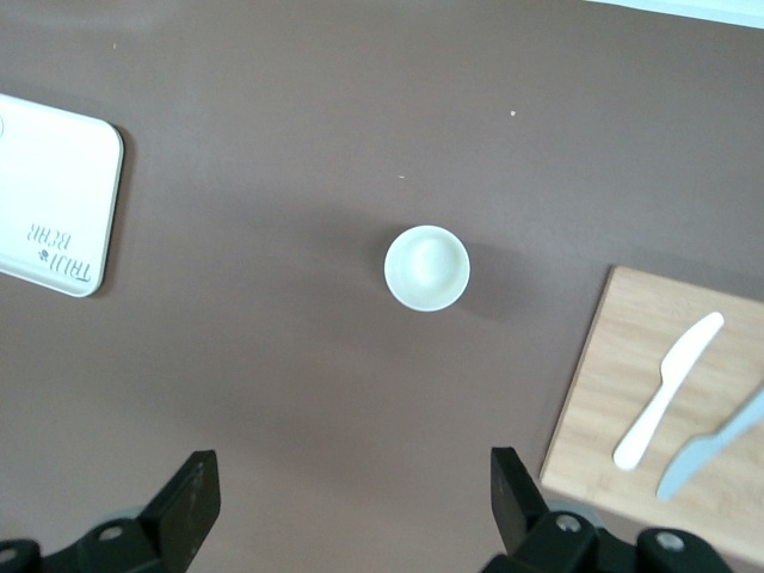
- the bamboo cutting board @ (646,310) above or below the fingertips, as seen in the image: above
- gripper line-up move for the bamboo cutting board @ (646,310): right: 10.4 inches, up: 0.2 inches
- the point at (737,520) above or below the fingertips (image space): below
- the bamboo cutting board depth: 17.3 inches
